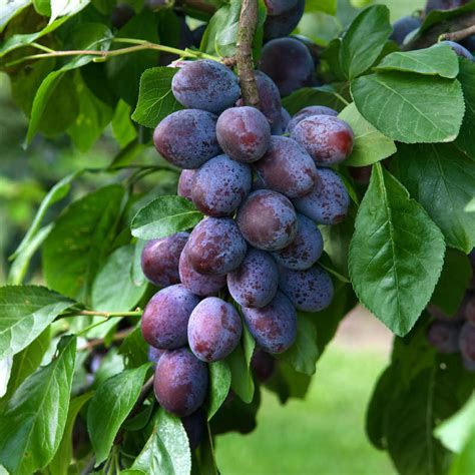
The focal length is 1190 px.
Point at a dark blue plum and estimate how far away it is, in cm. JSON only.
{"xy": [205, 86], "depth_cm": 65.8}
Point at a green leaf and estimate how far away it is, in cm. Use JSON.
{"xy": [395, 254], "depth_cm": 66.6}
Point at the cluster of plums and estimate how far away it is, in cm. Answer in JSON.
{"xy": [241, 228], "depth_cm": 65.1}
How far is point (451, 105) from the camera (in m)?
0.653
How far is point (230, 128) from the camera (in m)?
0.635
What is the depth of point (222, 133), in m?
0.640
